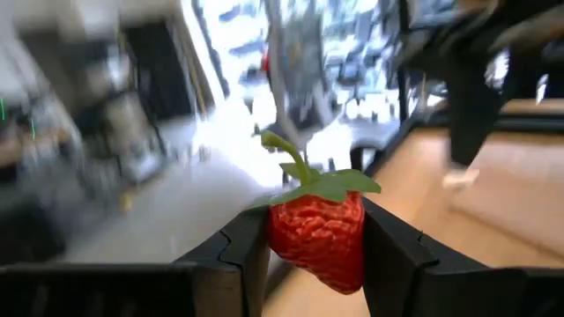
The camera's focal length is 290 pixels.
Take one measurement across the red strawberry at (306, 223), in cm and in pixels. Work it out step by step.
Actual size ≈ 3.3 cm
Endpoints: (290, 262), (328, 173)
Size in the image = √((328 - 290)² + (262 - 173)²) = 97 px
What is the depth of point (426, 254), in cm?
6.3
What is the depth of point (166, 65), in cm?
370.9
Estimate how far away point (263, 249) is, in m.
0.085
